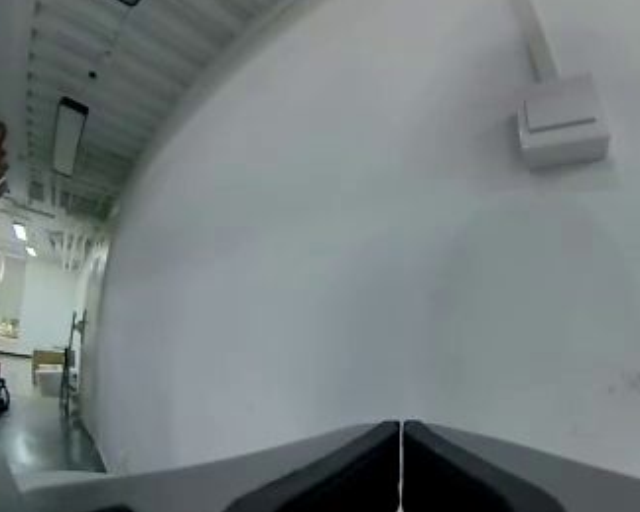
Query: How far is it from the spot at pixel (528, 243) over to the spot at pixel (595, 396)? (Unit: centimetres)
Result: 15.9
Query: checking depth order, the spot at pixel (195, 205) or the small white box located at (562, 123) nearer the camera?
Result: small white box located at (562, 123)
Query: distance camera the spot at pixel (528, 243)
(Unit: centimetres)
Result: 24.2
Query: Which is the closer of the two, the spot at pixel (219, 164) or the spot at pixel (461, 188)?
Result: spot at pixel (461, 188)
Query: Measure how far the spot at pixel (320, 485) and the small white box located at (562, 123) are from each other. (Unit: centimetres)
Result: 32.0
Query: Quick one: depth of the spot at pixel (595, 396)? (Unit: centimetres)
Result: 16.3
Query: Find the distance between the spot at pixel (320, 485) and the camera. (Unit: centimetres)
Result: 6.5
